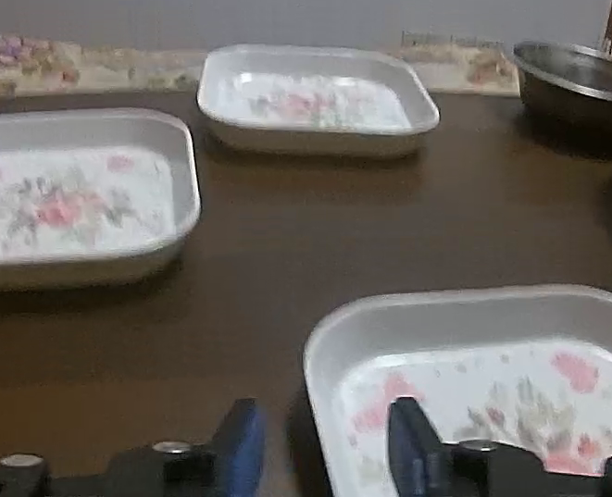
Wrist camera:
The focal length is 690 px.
Answer this for the image: the spot at pixel (94, 143) closer to the camera than the spot at pixel (156, 14)?
yes
Answer this for the image: the spot at pixel (233, 10) closer to the camera than the spot at pixel (32, 83)?
no
How far off is the spot at pixel (156, 14) from the spot at pixel (224, 129), in mm? Use a full sentence.
The spot at pixel (224, 129) and the spot at pixel (156, 14) sit about 1760 millimeters from each other.
what depth is the spot at pixel (389, 154) at
(Unit: mm) Use a full sentence.
The spot at pixel (389, 154) is at a depth of 401 millimeters.
the depth at the spot at pixel (224, 129), in mm? Use a full sentence.
The z-distance from the camera to the spot at pixel (224, 129) is 390 millimeters.
